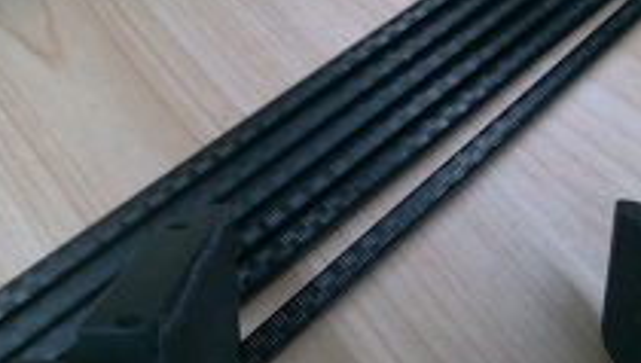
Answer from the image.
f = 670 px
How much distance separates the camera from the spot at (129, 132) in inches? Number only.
5.1
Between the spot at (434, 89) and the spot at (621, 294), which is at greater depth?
spot at (434, 89)
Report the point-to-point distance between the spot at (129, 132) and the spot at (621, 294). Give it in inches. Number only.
3.6
